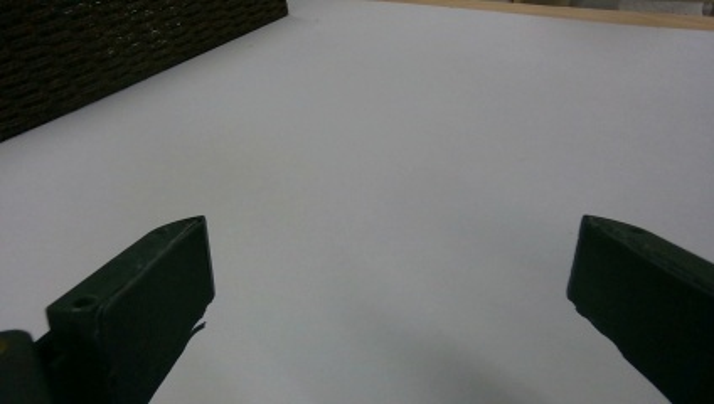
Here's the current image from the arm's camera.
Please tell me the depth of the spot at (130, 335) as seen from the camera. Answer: The spot at (130, 335) sits about 2.5in away.
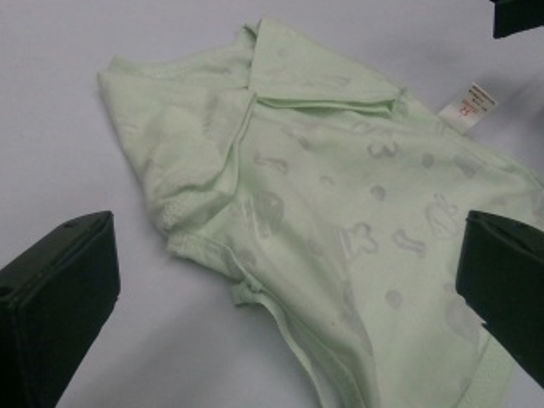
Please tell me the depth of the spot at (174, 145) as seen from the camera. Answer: The spot at (174, 145) sits about 7.0in away.
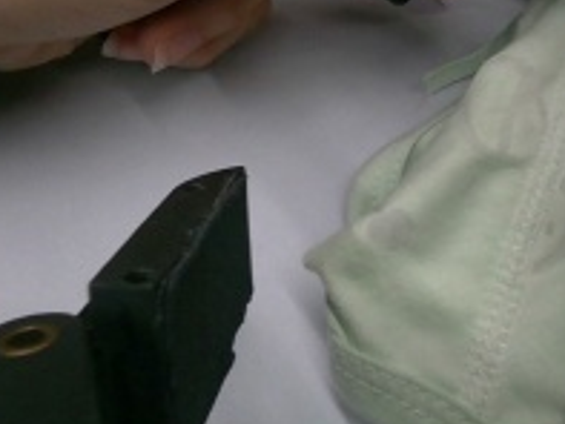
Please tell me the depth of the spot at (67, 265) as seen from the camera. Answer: The spot at (67, 265) sits about 5.8in away.
